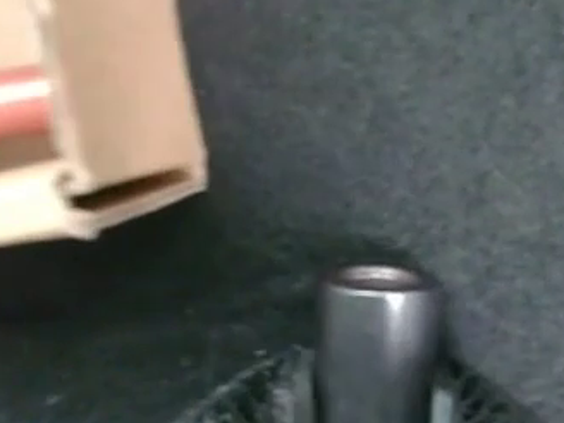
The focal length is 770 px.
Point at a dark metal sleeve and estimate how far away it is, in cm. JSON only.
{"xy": [380, 312], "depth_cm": 11.0}
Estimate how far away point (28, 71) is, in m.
0.12
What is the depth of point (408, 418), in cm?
11.7
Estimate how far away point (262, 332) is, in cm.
13.1
